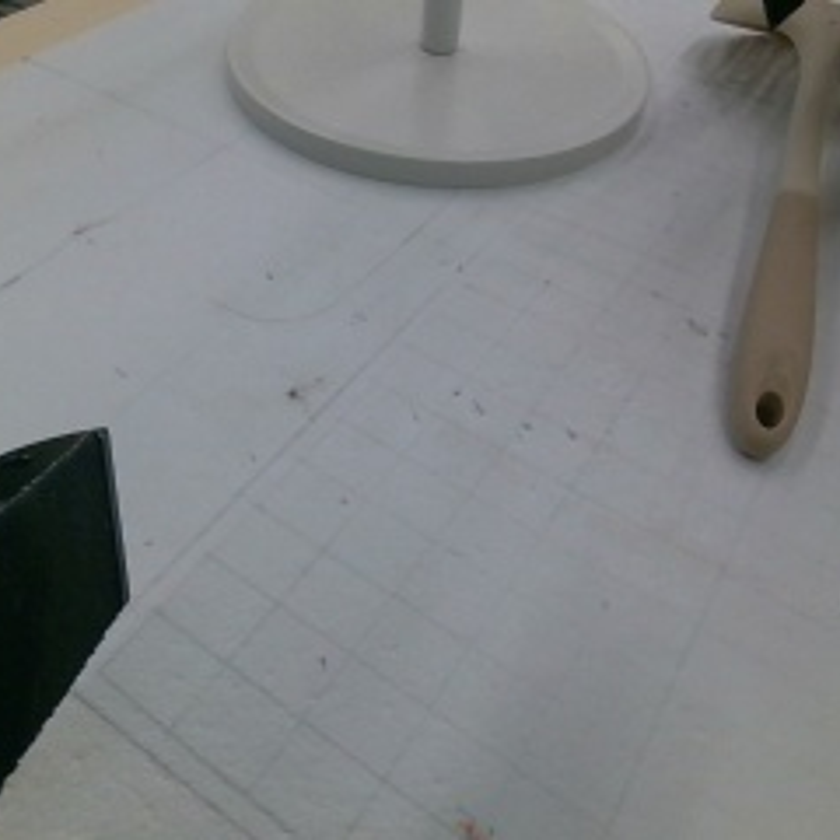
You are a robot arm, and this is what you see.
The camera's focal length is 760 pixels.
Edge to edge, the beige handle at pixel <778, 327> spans 0.023 m.
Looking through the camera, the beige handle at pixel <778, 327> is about 0.255 m away.
